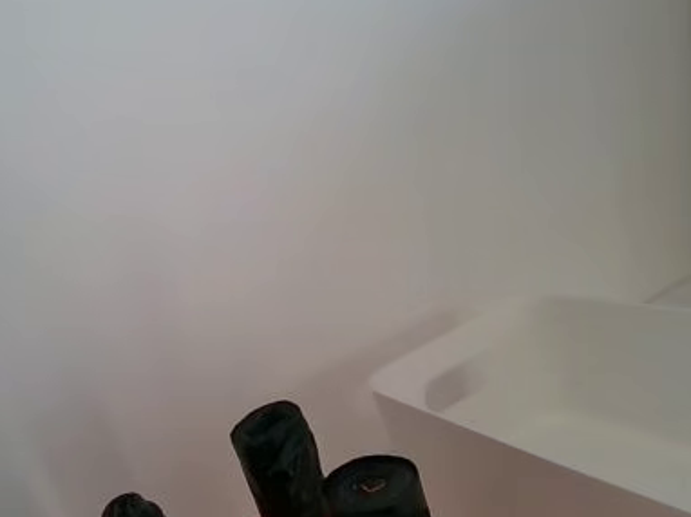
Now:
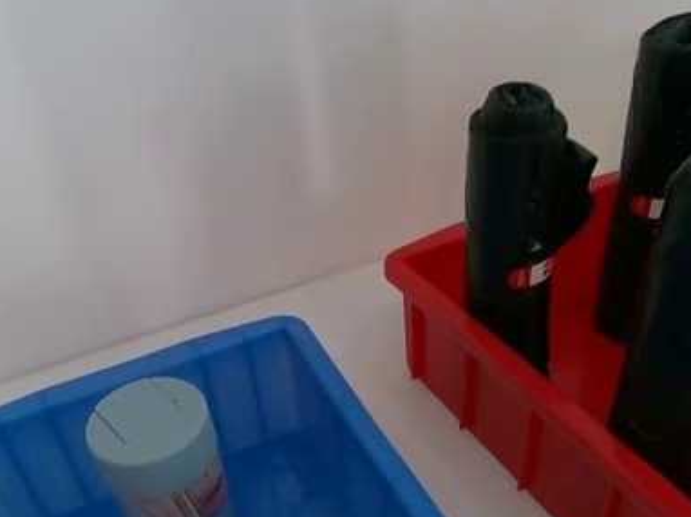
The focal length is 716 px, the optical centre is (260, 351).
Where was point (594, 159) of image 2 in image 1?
out of view
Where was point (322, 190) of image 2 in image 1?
out of view
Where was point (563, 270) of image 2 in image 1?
out of view
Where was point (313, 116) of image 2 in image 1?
[51, 503]
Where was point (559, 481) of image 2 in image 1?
out of view
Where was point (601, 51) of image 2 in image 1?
[291, 392]
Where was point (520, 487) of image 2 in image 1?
out of view
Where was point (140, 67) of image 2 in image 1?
out of view
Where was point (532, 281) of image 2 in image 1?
out of view
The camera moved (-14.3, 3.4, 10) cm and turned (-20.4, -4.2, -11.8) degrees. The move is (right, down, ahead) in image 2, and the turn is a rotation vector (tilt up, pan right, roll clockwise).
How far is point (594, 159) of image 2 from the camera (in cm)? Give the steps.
Match in image 1: out of view, so can't triangulate
Depth ≈ 27.4 cm
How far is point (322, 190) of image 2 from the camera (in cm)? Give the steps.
Match in image 1: out of view, so can't triangulate
Depth ≈ 45.0 cm
